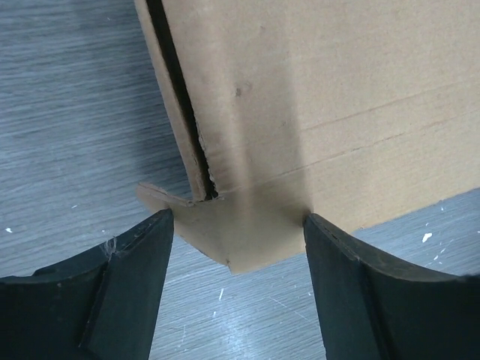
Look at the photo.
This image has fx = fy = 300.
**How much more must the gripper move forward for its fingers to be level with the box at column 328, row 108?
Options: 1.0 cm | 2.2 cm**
2.2 cm

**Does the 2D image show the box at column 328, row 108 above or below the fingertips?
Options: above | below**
above

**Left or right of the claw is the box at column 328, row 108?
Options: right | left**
right

